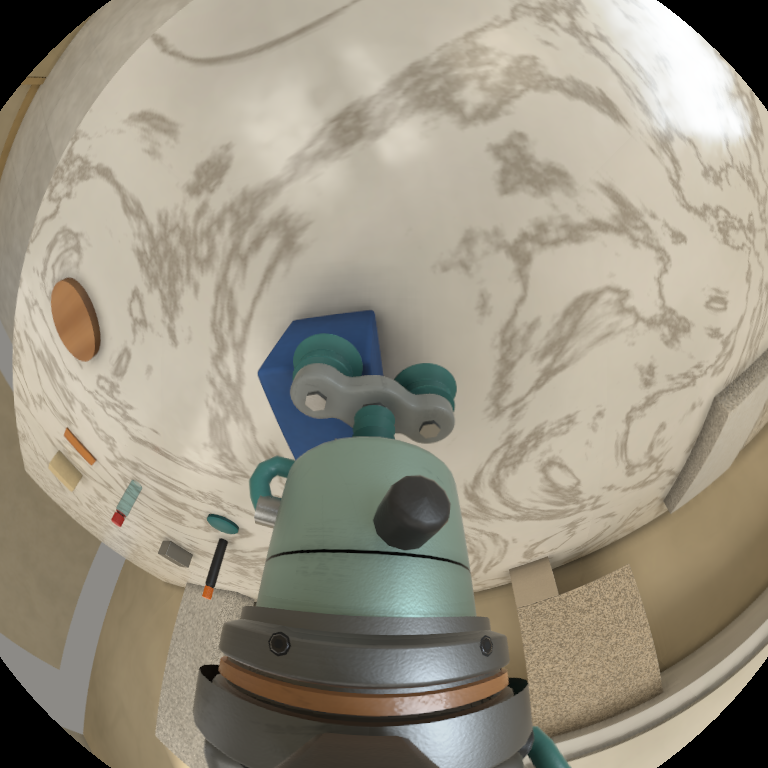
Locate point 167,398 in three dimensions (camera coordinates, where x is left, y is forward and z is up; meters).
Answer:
(0.226, 0.236, -0.015)

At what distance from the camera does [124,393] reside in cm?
23.4

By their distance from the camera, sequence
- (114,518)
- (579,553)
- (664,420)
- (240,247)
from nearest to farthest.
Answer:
1. (240,247)
2. (664,420)
3. (114,518)
4. (579,553)

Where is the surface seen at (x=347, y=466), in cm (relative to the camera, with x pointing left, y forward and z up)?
(0.8, 6.1, -1.8)

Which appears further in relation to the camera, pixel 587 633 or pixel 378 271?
pixel 587 633

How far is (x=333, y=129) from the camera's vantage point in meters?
0.118

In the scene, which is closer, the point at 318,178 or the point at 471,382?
the point at 318,178

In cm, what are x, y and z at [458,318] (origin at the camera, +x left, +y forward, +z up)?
(-5.2, 19.1, 4.6)

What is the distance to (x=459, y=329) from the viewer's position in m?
0.196

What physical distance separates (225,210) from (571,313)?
0.262m

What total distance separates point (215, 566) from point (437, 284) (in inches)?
22.75

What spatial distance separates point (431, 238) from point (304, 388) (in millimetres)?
123

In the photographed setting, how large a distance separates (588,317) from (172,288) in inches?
13.16

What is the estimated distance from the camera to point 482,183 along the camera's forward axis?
0.449 feet

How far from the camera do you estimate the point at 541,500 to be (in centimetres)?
33.9

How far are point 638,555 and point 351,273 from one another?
3.159 ft

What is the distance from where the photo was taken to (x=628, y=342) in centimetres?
19.5

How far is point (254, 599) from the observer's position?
2.811 feet

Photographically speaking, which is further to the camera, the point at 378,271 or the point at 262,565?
the point at 262,565

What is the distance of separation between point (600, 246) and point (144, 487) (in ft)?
2.265

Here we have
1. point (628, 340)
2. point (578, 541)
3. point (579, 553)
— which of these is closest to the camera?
point (628, 340)

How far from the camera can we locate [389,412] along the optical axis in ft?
0.351

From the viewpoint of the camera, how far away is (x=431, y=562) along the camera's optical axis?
4.5 centimetres
